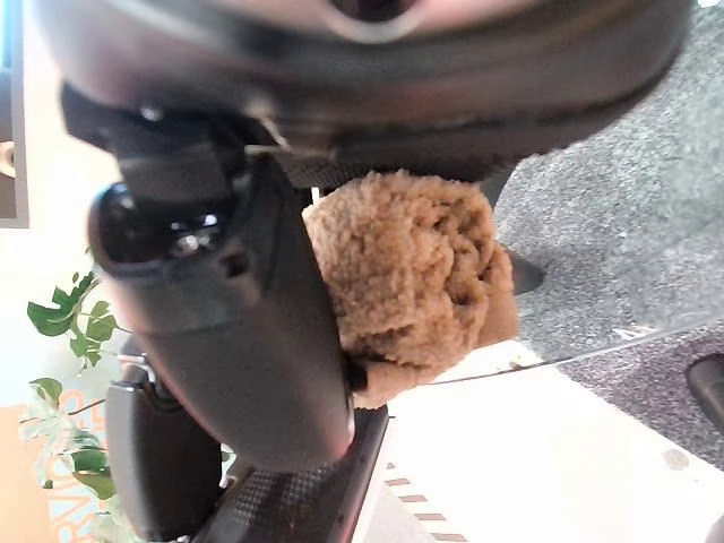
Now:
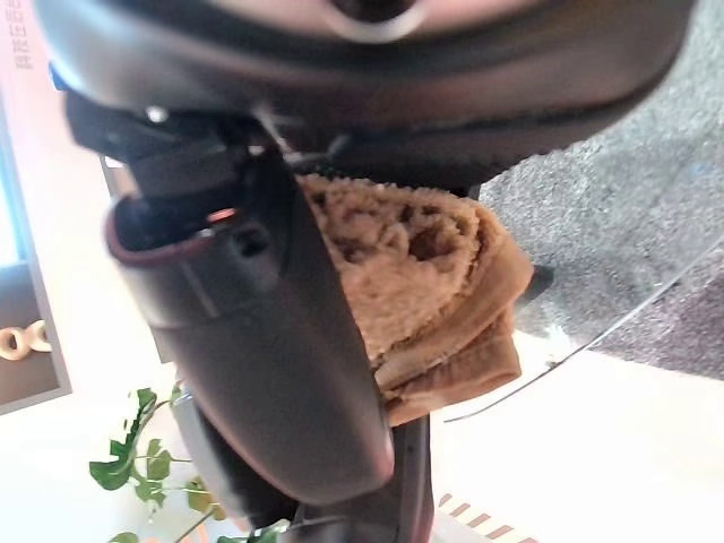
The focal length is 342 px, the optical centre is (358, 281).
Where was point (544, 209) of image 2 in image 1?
[565, 211]
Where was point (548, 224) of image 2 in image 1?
[562, 227]
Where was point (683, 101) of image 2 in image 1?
out of view
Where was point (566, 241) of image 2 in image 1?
[571, 251]
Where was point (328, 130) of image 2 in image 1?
on the gripper
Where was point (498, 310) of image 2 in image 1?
moved
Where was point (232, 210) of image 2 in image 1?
moved
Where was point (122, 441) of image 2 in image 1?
[68, 293]
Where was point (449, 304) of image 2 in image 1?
moved
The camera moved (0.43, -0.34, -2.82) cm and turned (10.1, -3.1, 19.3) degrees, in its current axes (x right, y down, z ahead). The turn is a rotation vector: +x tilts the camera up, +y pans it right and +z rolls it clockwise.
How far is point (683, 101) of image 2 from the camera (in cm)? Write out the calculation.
In image 1: out of view, so can't triangulate
Estimated depth: about 40.6 cm
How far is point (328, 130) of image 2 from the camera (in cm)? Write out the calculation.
In image 1: it moves with the camera, so can't triangulate
Estimated depth: about 5.3 cm
